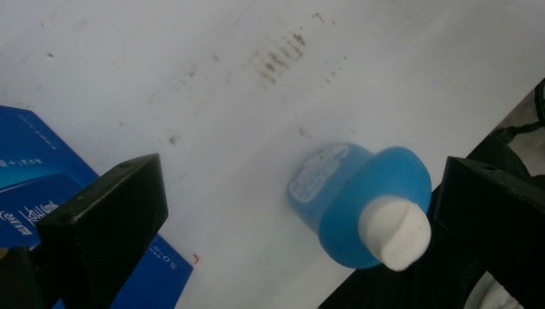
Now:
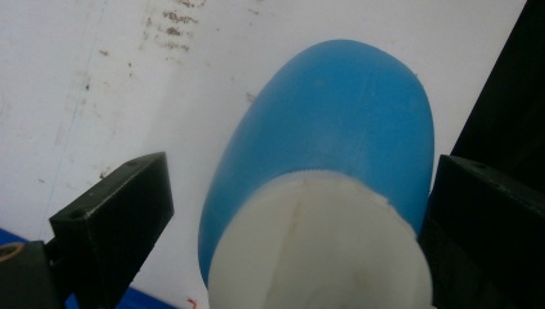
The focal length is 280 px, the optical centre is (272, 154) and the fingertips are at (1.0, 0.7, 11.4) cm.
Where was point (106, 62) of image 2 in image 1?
[213, 63]
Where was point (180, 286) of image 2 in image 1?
[192, 242]
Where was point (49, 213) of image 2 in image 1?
[114, 151]
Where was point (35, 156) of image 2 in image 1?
[125, 104]
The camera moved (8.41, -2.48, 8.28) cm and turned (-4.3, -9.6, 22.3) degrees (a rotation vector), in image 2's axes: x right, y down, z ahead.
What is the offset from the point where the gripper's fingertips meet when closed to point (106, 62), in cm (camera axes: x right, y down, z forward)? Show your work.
Same point in image 1: (213, 63)
Lens distortion: small
With the camera's turn undone = (213, 63) rotated by (4.3, 9.6, -22.3) degrees = (225, 63)
Disparity in x = 225 - 106 = 119 px
Pixels from centre = 225 - 272 = -47 px
Depth = (focal length · move right - pixels from centre · move ahead) / disparity = (280 · 8.41 - (-47) · 8.28) / 119 = (2354.8 - (-389.16)) / 119 = 2743.96 / 119 = 23.1 cm
Right of the camera ≈ -13.9 cm
Down from the camera ≈ -7.7 cm
Offset = (right, down, depth) - fingertips = (-13.9, -7.7, 23.1) - (1.0, 0.7, 11.4) = (-14.9, -8.4, 11.7) cm
Between the fingers? no
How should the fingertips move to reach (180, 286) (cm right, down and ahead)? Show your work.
Same point in image 1: (192, 242)
Lens distortion: small
With the camera's turn undone = (192, 242) rotated by (4.3, 9.6, -22.3) degrees = (274, 232)
Disparity in x = 274 - 180 = 94 px
Pixels from centre = 274 - 272 = 2 px
Depth = (focal length · move right - pixels from centre · move ahead) / disparity = (280 · 8.41 - 2 · 8.28) / 94 = (2354.8 - 16.56) / 94 = 2338.24 / 94 = 24.9 cm
Right of the camera = (x - centre x) · depth / focal length = (180 - 272) · 24.9 / 280 = -8.2 cm
Down from the camera = (y - centre y) · depth / focal length = (286 - 154) · 24.9 / 280 = 11.7 cm
Offset = (right, down, depth) - fingertips = (-8.2, 11.7, 24.9) - (1.0, 0.7, 11.4) = (-9.2, 11.0, 13.5) cm
Between the fingers? no
